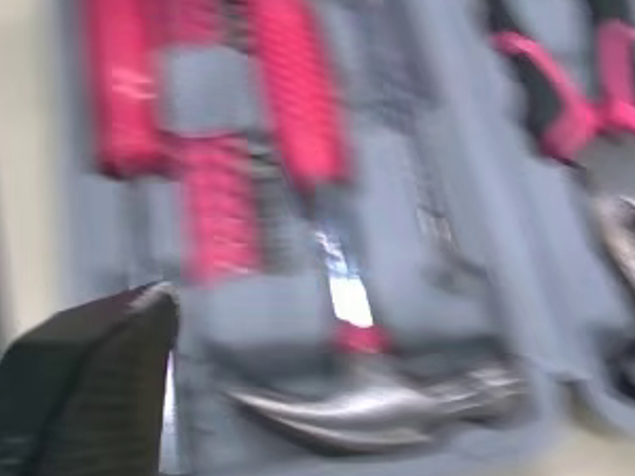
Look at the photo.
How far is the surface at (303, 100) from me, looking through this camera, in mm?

248 millimeters

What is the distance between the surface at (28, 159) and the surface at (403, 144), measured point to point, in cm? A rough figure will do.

12 centimeters

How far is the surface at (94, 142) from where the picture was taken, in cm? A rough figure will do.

25 centimeters

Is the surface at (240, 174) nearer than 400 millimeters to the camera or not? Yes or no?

yes

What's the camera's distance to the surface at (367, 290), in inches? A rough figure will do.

9 inches

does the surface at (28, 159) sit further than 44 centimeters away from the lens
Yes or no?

no

